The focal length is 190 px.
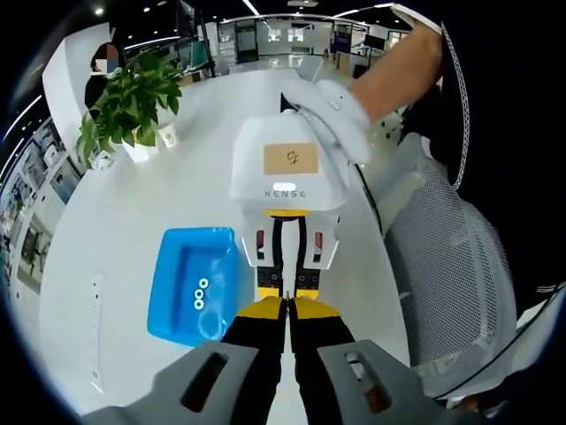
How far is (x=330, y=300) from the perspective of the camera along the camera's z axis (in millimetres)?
242

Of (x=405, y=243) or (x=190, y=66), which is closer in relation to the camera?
(x=405, y=243)

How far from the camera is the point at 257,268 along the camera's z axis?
6.49 inches

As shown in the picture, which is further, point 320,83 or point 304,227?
point 304,227

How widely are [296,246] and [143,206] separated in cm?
37.2

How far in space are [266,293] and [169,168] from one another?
1.481ft

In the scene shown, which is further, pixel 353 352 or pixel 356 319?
pixel 356 319

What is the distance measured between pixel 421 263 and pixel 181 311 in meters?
0.385

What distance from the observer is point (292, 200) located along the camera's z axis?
8.7 cm

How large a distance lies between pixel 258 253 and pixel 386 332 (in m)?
0.222

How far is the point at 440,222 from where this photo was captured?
0.214 m

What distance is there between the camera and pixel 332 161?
0.094m

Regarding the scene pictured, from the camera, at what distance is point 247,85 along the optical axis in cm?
89.4

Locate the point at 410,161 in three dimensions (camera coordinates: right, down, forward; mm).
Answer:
(224, -94, 274)

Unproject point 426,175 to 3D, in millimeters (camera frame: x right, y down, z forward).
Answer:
(239, -65, 249)

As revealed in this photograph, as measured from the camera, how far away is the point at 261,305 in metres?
0.096

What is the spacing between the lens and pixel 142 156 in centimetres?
46.0
